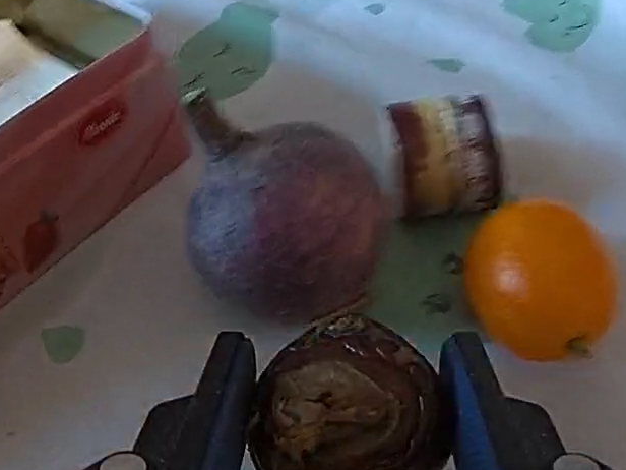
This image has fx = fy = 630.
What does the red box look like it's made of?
Thin cardboard

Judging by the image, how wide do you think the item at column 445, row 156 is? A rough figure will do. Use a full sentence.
Side to side, the width of the item at column 445, row 156 is about 27 mm.

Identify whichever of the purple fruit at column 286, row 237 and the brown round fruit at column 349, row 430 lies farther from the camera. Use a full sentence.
Of the purple fruit at column 286, row 237 and the brown round fruit at column 349, row 430, the more remote from the camera is the purple fruit.

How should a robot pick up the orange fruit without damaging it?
Grip it gently around its sides so the fruit isn't squashed.

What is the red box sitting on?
It is sitting on a pale surface with a green leaf-like pattern.

